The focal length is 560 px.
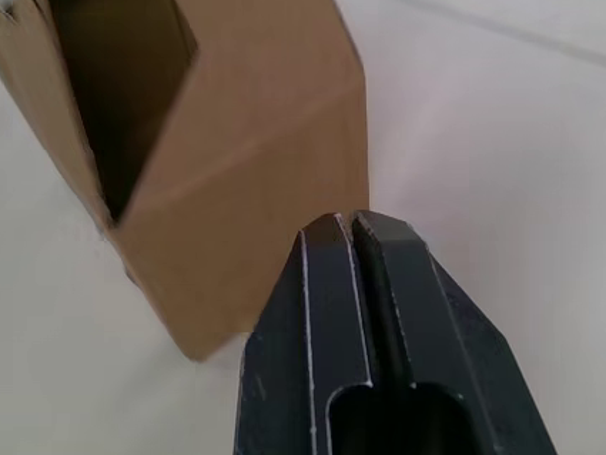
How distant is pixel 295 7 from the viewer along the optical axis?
125 millimetres

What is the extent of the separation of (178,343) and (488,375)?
0.113 m

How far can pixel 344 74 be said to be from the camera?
133mm

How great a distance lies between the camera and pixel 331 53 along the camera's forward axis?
0.131 m

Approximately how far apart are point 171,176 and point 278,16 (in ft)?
0.141

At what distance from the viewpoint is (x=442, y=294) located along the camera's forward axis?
0.229ft

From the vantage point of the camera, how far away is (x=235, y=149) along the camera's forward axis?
12.3 centimetres

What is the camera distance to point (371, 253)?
0.248ft

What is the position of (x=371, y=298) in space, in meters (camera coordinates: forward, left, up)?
(0.071, -0.008, -0.009)

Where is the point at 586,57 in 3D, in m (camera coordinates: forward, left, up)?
(0.234, -0.118, 0.071)

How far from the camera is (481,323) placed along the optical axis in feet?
0.226

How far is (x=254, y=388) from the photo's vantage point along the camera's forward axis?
2.41 inches

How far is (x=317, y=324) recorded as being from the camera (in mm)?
66

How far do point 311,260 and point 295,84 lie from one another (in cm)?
6.4

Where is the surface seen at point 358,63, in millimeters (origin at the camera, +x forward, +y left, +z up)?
(135, -13, 40)
